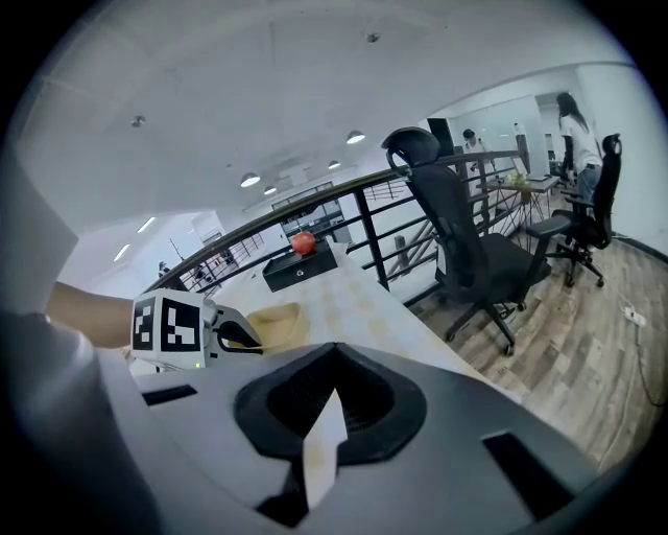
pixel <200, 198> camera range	3129 mm
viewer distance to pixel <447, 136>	2881 mm
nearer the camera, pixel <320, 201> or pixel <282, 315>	pixel <282, 315>
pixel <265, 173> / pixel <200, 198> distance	2653 mm
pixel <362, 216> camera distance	1003 mm
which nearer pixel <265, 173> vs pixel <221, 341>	pixel <221, 341>
